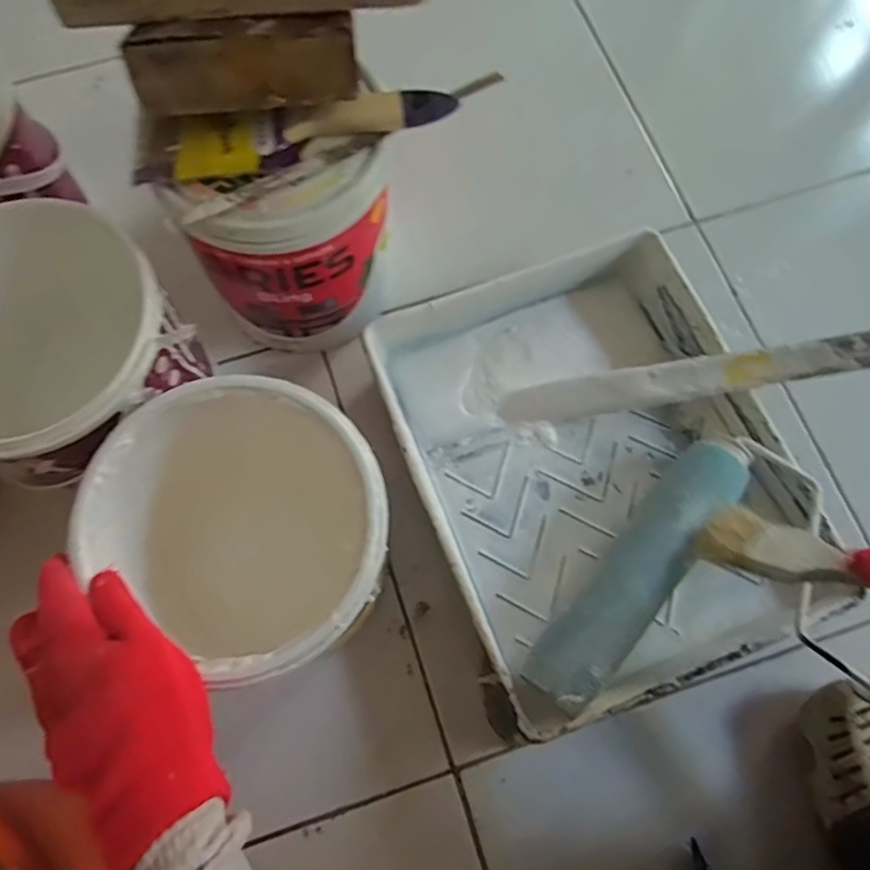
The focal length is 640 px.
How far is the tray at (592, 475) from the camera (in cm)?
53.7
